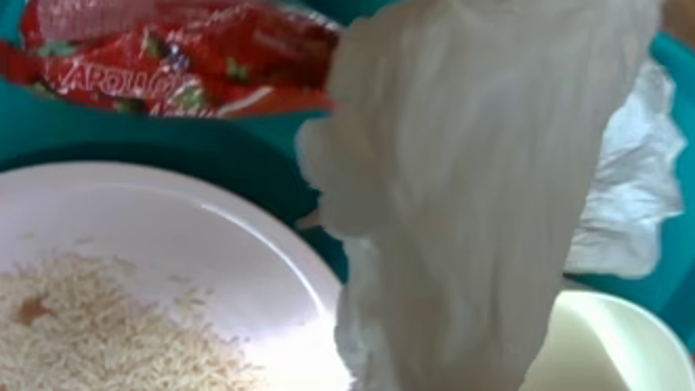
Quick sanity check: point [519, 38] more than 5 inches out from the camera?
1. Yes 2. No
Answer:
2
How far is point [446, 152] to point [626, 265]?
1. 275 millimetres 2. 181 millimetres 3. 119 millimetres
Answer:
2
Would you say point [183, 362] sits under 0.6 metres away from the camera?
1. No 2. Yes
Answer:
2
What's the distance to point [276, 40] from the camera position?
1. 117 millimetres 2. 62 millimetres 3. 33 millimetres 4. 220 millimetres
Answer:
4
